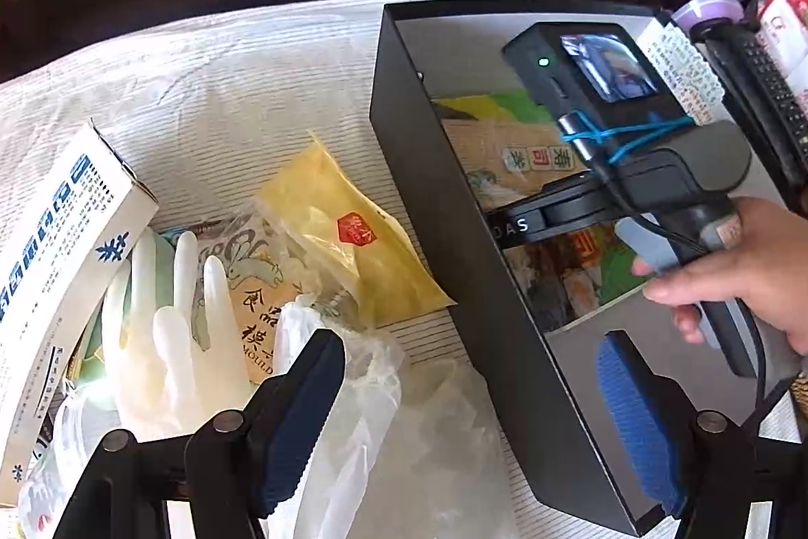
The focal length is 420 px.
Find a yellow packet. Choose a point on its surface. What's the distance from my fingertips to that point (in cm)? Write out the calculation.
Where the fingertips would meet: pixel (467, 336), depth ≈ 13.1 cm
Yellow packet: pixel (309, 199), depth ≈ 25.9 cm
Ahead = object depth − fingertip depth = 25.9 − 13.1 = 12.8 cm
Right of the fingertips ≈ -10.2 cm
Down from the fingertips ≈ -5.2 cm
Distance = √(ahead² + right² + down²) = √(12.8² + (-10.2)² + (-5.2)²) = 17.2 cm
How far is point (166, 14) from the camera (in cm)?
64.7
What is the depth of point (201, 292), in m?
0.19
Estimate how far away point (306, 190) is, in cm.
26.1
